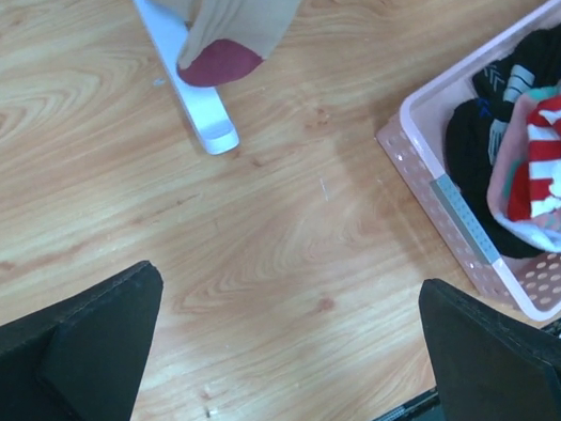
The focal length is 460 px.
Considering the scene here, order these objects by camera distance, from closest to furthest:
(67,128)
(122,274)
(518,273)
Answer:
(122,274) → (67,128) → (518,273)

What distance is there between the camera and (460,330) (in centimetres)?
11.2

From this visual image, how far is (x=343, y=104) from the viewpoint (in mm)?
435

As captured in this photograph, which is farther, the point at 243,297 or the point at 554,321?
the point at 554,321

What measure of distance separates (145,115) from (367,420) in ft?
1.105

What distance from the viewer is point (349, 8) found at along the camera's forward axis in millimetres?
445

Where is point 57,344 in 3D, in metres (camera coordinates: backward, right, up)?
(-0.087, -0.042, -0.025)

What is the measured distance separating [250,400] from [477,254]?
0.745ft

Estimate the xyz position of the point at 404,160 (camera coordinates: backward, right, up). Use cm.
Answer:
(-40.9, 11.0, 4.4)

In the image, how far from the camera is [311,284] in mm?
416

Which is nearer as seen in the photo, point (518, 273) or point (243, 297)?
point (243, 297)

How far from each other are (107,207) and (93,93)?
3.91 inches

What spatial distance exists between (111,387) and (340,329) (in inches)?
12.79

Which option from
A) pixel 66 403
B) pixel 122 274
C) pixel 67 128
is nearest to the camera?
pixel 66 403

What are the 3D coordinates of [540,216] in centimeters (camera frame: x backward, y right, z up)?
(-39.9, 22.8, -0.5)

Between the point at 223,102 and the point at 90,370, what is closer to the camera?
the point at 90,370

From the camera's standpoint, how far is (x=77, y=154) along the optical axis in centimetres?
39.3

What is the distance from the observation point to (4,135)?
385 mm

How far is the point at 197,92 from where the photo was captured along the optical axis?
1.291 feet

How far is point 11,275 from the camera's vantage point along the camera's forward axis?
37.6 cm

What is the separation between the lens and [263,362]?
0.403m

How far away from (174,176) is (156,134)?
40mm

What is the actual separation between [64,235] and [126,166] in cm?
7.7
